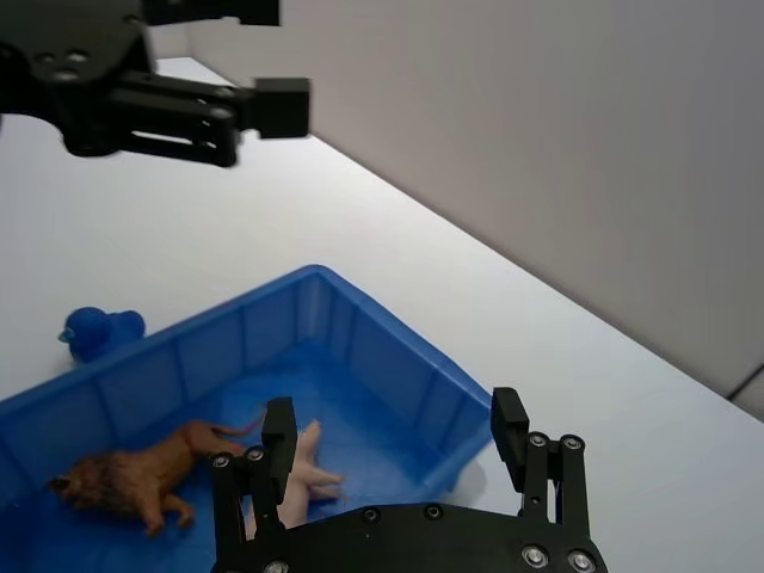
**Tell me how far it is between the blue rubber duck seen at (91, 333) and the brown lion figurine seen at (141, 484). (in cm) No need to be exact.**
13

